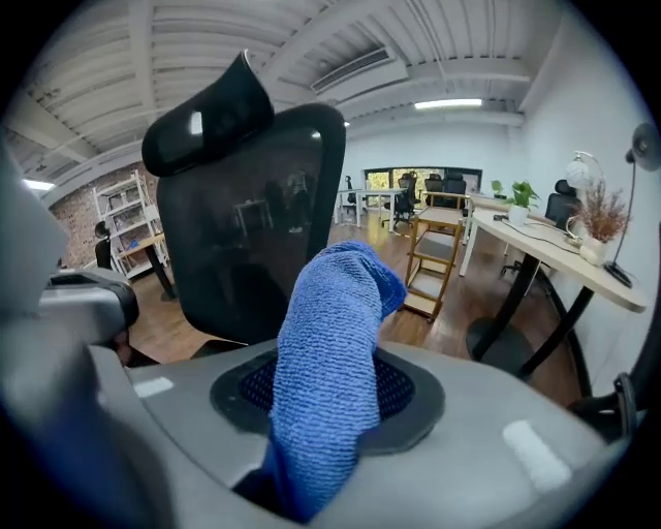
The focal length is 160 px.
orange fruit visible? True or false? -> False
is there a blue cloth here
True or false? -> True
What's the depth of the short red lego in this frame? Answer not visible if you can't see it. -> not visible
